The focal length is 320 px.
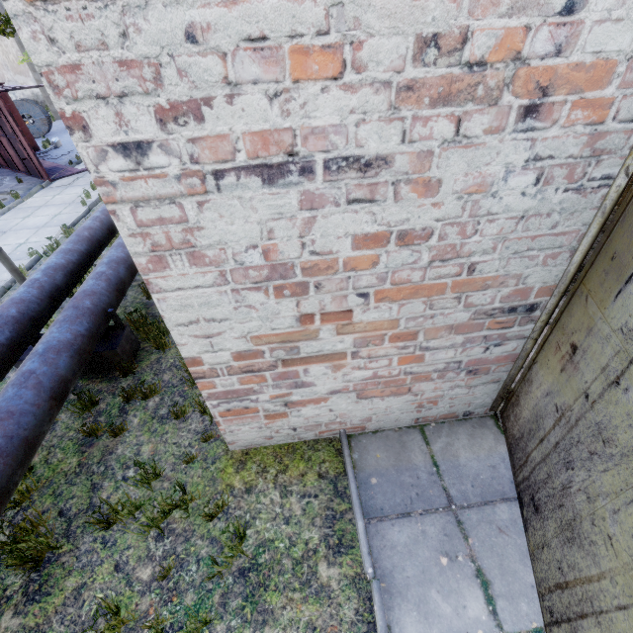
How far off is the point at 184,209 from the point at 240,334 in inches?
45.2

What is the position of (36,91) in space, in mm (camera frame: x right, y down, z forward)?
(-26481, -21250, 29891)

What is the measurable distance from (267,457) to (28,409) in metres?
2.61

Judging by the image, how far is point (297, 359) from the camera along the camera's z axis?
3.07 m

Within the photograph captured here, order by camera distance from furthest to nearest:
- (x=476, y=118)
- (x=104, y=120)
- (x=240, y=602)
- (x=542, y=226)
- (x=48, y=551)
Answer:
1. (x=48, y=551)
2. (x=240, y=602)
3. (x=542, y=226)
4. (x=476, y=118)
5. (x=104, y=120)

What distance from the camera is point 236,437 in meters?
3.88

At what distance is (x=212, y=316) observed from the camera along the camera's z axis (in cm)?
261

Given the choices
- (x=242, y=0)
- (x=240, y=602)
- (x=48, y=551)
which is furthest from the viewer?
(x=48, y=551)

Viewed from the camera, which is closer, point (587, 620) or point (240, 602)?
point (587, 620)

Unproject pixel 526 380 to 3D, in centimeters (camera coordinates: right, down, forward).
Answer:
(230, 70, 347)

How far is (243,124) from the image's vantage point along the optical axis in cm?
175

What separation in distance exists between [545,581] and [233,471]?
321cm

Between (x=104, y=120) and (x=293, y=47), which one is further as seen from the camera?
(x=104, y=120)

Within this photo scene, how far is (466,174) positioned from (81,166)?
18.3 meters

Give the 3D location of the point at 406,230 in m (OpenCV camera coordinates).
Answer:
(0.66, -0.62, 2.29)

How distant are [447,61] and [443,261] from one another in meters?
1.28

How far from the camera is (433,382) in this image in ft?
11.8

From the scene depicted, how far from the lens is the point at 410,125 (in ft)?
6.06

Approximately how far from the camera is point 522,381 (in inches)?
140

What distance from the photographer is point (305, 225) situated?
2174 millimetres

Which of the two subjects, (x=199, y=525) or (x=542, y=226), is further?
(x=199, y=525)

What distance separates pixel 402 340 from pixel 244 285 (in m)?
1.59

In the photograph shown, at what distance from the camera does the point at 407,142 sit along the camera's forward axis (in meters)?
1.91
